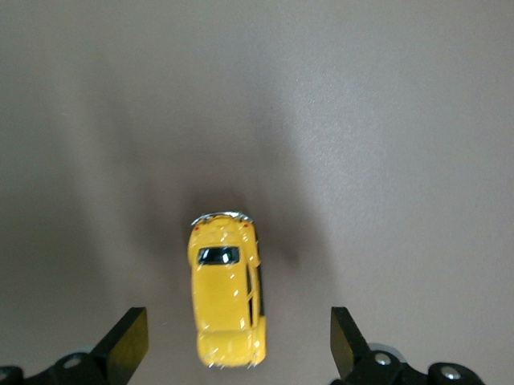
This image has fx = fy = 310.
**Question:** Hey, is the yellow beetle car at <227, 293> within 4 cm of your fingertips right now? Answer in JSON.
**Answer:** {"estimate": true}

